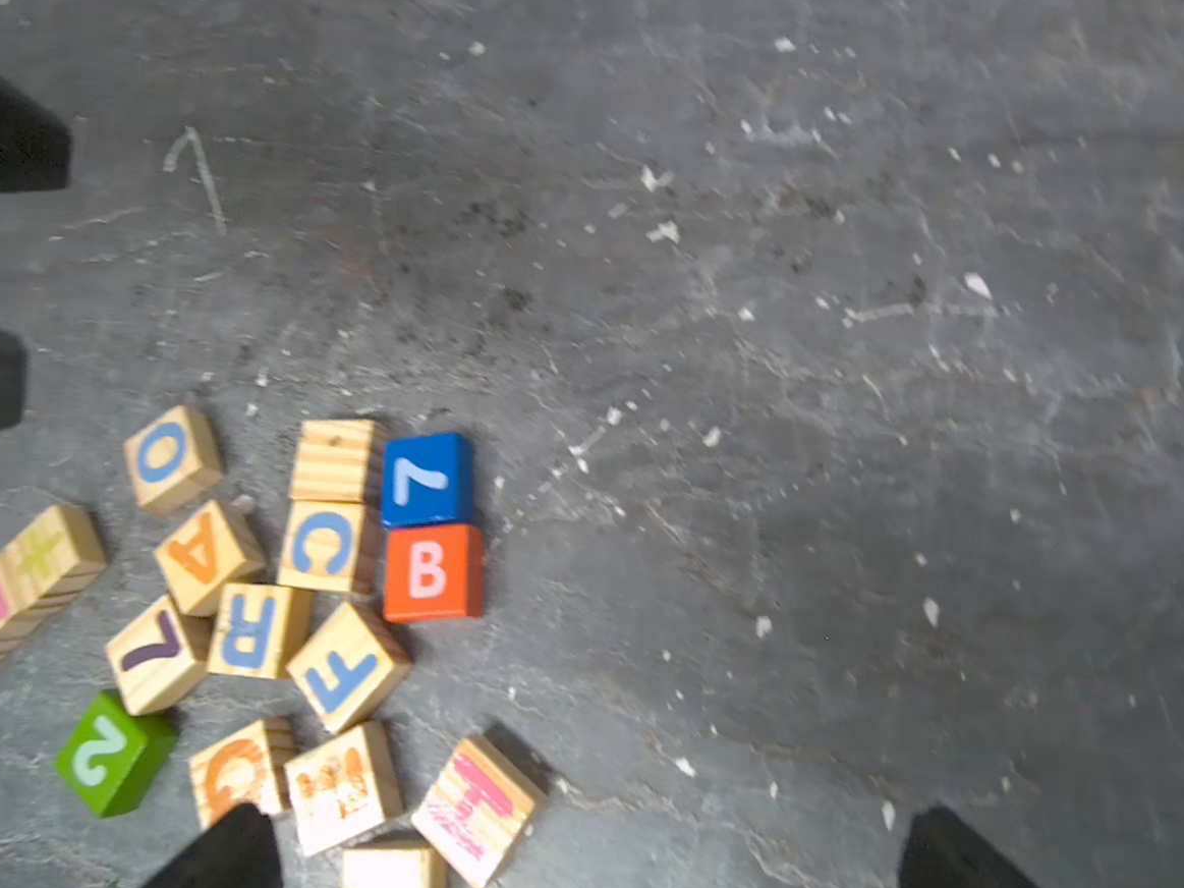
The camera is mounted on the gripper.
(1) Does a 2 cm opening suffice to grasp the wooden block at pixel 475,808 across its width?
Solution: No
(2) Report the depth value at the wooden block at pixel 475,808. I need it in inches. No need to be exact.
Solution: 8 in
